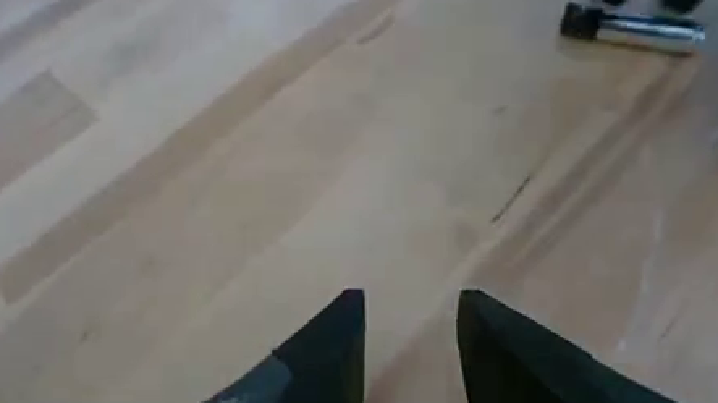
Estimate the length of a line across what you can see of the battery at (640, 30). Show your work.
Physical size ≈ 4.6 cm
Opposite edges: (561, 19), (703, 39)
Size in pixels = √((703 − 561)² + (39 − 19)²) = 143 px
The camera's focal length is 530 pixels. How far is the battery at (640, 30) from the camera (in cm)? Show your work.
Depth = focal length × physical size / size in pixels = 530 × 4.6 / 143 = 17.0 cm
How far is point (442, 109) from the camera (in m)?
0.170
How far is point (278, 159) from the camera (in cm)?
16.6
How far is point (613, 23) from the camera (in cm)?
17.4
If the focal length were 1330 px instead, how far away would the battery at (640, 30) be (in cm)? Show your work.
Depth = focal length × physical size / size in pixels = 1330 × 4.6 / 143 = 42.8 cm
